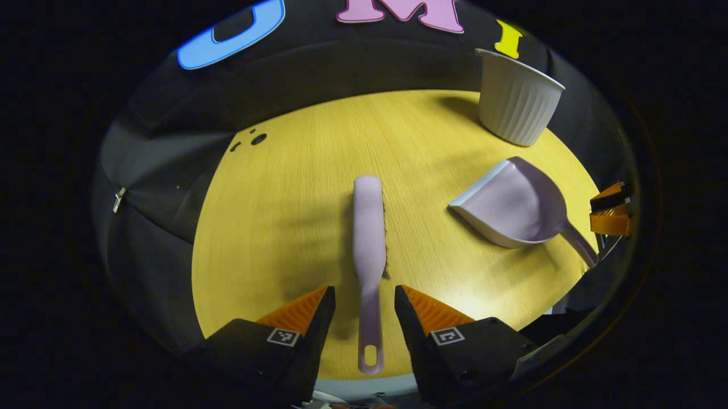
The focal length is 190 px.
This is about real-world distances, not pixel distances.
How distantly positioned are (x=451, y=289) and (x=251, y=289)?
0.922 feet

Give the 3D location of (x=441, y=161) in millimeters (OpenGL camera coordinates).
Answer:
(143, 97, -298)

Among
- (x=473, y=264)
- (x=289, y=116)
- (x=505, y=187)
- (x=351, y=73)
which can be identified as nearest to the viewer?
(x=473, y=264)

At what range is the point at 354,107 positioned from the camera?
0.43 m

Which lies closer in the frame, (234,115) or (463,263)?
(463,263)

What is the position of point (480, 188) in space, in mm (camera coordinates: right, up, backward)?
(190, 35, -246)

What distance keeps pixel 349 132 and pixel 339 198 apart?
7.67 inches

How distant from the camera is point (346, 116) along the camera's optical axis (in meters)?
0.41

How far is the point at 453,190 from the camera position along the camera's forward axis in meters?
0.27

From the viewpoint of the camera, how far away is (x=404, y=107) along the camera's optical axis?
0.40 m

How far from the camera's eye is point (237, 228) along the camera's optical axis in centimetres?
26.7

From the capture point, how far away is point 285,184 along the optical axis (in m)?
0.31

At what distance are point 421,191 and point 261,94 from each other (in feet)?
1.55

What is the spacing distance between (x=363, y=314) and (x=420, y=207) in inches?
7.24

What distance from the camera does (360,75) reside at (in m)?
0.36

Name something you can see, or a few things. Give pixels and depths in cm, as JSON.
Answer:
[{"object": "small lilac broom", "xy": [369, 238], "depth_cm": 17.5}]

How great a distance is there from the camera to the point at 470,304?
173 mm

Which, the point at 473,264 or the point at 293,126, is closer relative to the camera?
the point at 473,264
